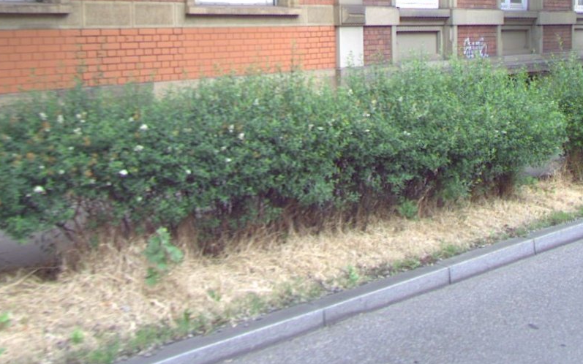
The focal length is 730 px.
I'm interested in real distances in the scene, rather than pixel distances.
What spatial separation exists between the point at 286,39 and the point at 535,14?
8016mm

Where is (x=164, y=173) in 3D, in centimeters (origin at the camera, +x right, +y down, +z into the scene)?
(-79, -5, 454)

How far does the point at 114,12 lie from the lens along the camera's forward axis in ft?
26.0

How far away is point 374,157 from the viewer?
6191 mm

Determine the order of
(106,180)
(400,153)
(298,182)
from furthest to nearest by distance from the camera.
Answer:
(400,153) → (298,182) → (106,180)

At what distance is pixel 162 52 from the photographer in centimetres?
848

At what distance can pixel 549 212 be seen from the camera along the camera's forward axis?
8.13m

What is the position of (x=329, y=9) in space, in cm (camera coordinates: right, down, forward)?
(57, -248, 1069)

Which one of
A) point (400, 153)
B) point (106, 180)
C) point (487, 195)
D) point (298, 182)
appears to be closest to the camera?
point (106, 180)

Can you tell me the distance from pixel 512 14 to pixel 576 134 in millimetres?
5805

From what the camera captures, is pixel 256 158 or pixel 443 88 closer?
pixel 256 158

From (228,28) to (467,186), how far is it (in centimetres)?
352

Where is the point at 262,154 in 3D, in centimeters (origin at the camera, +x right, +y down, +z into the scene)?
(-20, -19, 512)

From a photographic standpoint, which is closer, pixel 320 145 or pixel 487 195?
pixel 320 145

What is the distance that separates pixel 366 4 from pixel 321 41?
1.07 metres

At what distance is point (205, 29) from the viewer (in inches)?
352

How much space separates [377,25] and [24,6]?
20.3 ft

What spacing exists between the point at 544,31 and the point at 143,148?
13.7 metres

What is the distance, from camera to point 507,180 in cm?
872

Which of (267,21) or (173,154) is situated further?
(267,21)

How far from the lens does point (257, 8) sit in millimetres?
9441

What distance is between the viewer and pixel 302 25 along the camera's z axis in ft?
33.7

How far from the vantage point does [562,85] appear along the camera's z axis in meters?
10.0
